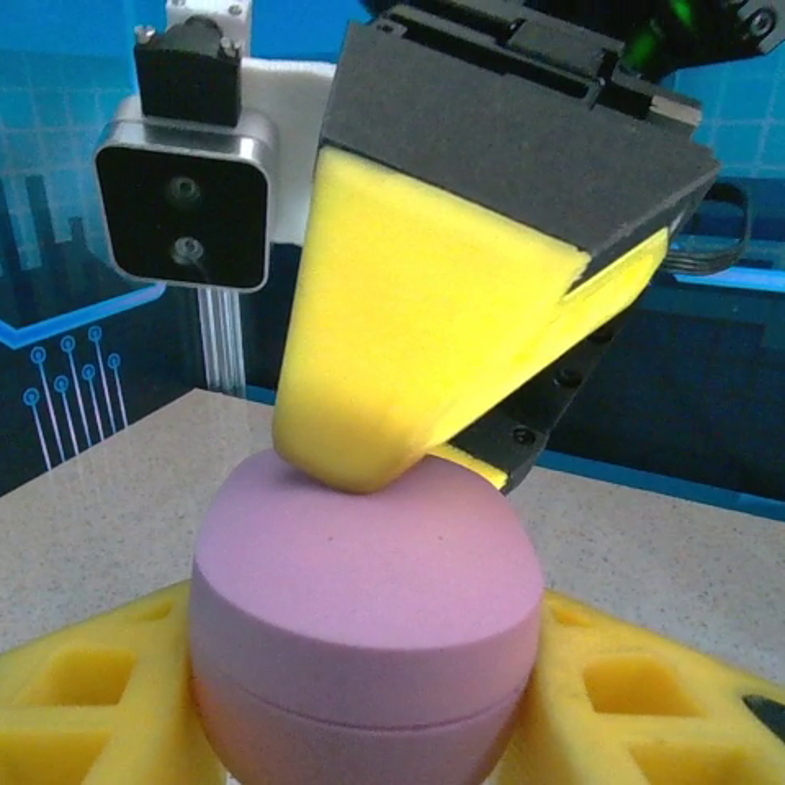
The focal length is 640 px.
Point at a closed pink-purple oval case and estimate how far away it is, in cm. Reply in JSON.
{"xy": [358, 597], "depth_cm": 5.9}
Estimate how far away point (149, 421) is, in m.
0.779
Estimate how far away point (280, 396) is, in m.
0.078
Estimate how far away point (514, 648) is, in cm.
6.2
